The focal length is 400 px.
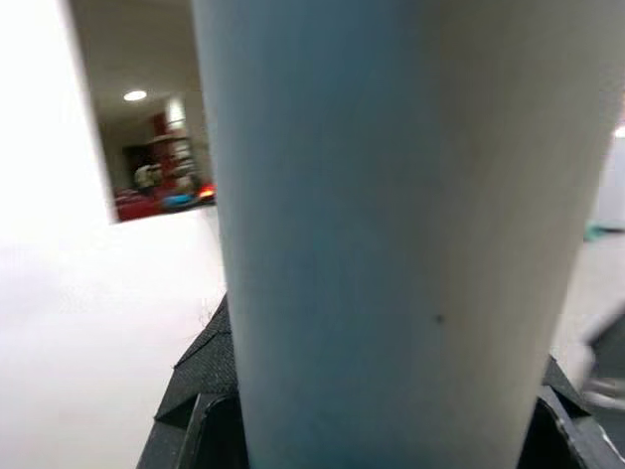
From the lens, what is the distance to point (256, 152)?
6.1cm

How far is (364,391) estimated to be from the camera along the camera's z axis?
0.198 ft

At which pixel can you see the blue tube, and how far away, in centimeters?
(391, 234), 5.6 centimeters

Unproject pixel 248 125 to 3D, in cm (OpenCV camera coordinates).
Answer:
(-1.0, -1.6, 6.0)

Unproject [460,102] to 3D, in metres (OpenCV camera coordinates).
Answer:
(0.020, -0.017, 0.053)

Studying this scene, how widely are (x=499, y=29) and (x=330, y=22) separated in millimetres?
23

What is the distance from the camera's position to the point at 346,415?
6.2cm

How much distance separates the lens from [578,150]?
56 millimetres

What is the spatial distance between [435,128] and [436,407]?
4.1cm

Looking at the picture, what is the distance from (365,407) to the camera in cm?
6.1

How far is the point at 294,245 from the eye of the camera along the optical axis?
0.06m

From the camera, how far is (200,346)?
0.08 meters

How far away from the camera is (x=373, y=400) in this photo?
61 millimetres

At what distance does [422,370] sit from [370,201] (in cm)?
2.6
